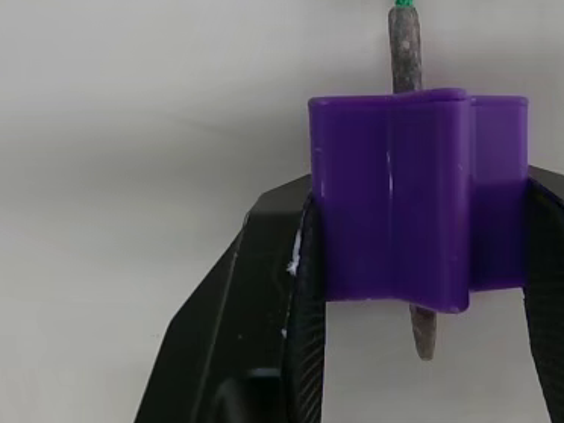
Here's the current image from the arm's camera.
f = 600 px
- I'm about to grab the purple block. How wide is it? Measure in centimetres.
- Around 2.9 cm across.
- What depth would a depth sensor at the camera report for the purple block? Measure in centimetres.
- The purple block sits about 8.0 cm away.
